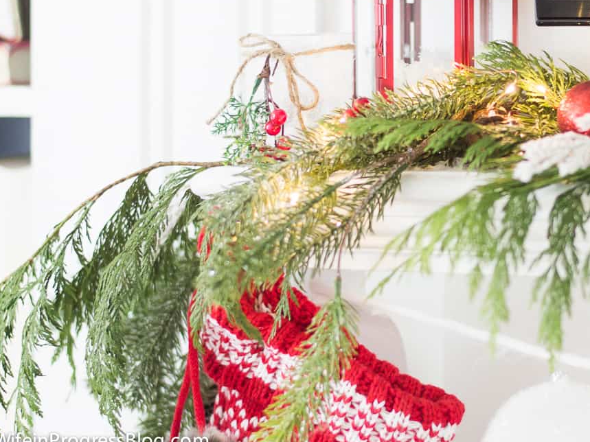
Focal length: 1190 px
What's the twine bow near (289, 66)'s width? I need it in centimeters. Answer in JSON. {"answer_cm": 11.4}
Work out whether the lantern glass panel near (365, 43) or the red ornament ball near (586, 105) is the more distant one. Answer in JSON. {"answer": "lantern glass panel"}
